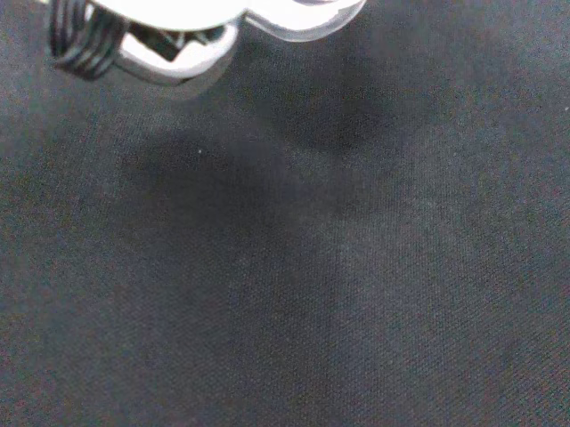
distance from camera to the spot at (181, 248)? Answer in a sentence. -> The spot at (181, 248) is at a depth of 0.128 m.
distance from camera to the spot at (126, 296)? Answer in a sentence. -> The spot at (126, 296) is at a depth of 0.121 m.
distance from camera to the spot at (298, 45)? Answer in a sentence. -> The spot at (298, 45) is at a depth of 0.161 m.
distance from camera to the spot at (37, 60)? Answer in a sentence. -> The spot at (37, 60) is at a depth of 0.144 m.
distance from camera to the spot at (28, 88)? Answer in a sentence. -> The spot at (28, 88) is at a depth of 0.140 m.
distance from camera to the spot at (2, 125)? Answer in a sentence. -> The spot at (2, 125) is at a depth of 0.134 m.
